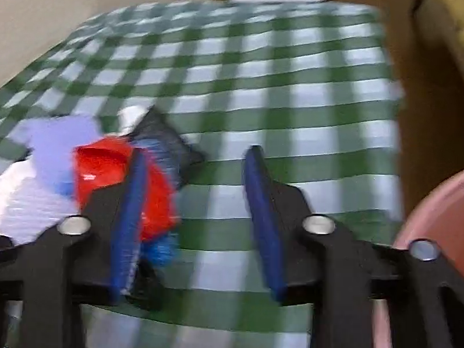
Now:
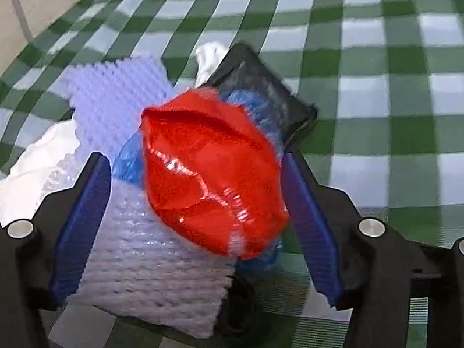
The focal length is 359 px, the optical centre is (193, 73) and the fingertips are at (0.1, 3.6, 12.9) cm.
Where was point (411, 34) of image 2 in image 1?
[288, 98]
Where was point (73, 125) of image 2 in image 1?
[28, 163]
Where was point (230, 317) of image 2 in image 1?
[138, 291]
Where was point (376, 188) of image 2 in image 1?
[243, 206]
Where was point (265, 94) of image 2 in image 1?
[167, 142]
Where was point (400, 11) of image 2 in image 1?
[282, 82]
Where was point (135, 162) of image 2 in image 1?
[74, 185]
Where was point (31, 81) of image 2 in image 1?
out of view
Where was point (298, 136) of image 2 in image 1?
[193, 172]
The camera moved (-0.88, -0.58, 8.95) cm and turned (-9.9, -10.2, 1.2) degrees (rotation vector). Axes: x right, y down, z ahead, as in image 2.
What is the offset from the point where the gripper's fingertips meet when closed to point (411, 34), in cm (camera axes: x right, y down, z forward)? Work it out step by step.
In image 1: (288, 98)
Lens distortion: too large to triangulate
Depth by eye ≈ 21.7 cm
Right of the camera ≈ 15.3 cm
Down from the camera ≈ -2.7 cm
Offset = (right, down, depth) - fingertips = (15.3, -2.7, 21.7) - (0.1, 3.6, 12.9) = (15.2, -6.3, 8.8) cm
Between the fingers? no
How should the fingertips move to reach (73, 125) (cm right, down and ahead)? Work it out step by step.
In image 1: (28, 163)
Lens distortion: too large to triangulate
Depth by eye ≈ 25.8 cm
Right of the camera ≈ -9.1 cm
Down from the camera ≈ 3.9 cm
Offset = (right, down, depth) - fingertips = (-9.1, 3.9, 25.8) - (0.1, 3.6, 12.9) = (-9.2, 0.3, 12.9) cm
Between the fingers? no
